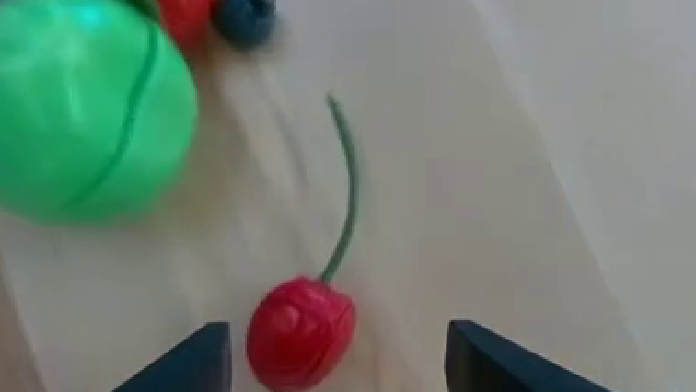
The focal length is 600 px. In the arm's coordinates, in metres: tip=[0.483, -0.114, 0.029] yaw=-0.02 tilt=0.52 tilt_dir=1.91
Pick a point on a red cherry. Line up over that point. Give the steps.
Red cherry: pixel (301, 334)
Spot straight below the gripper: (351, 343)
Gap right in the image ≈ -0.009 m
Gap up in the image ≈ 0.002 m
Image right, in the arm's axes = (cos(yaw), sin(yaw)) = (cos(-0.02), sin(-0.02)) = (1.000, -0.020)
Image up, in the arm's axes = (-sin(yaw), cos(yaw)) = (0.020, 1.000)
Move = gap right × image right + gap up × image up = -0.009 × (1.000, -0.020) + 0.002 × (0.020, 1.000) = (-0.009, 0.002) m
New position = tip + move = (0.483, -0.114) + (-0.009, 0.002) = (0.474, -0.112) m
Distance to move = √((-0.009)² + 0.002²) = 0.009 m
Lined up before moving (within 0.02 m)? 0.009 < 0.02, so yes
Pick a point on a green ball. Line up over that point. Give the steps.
Green ball: pixel (72, 100)
Spot straight below the gripper: (351, 343)
Gap right in the image ≈ -0.049 m
Gap up in the image ≈ 0.046 m
Image right, in the arm's axes = (cos(yaw), sin(yaw)) = (cos(-0.02), sin(-0.02)) = (1.000, -0.020)
Image up, in the arm's axes = (-sin(yaw), cos(yaw)) = (0.020, 1.000)
Move = gap right × image right + gap up × image up = -0.049 × (1.000, -0.020) + 0.046 × (0.020, 1.000) = (-0.048, 0.047) m
New position = tip + move = (0.483, -0.114) + (-0.048, 0.047) = (0.435, -0.067) m
Distance to move = √((-0.048)² + 0.047²) = 0.067 m
Lined up before moving (within 0.02 m)? 0.067 ≥ 0.02, so no
